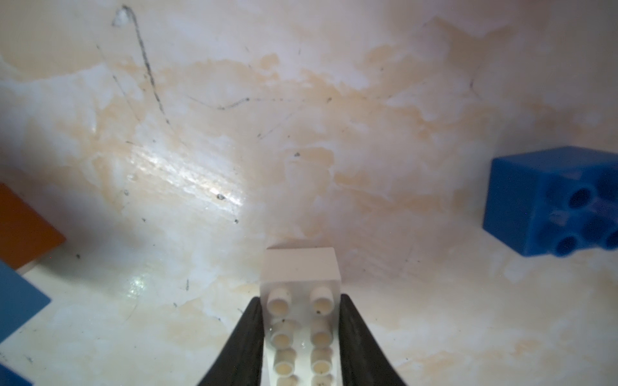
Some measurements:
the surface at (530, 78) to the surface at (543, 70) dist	0.005 m.
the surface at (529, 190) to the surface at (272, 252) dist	0.099 m.
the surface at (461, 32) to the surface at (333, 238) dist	0.086 m.
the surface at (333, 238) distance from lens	0.099 m.
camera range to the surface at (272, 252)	0.097 m.
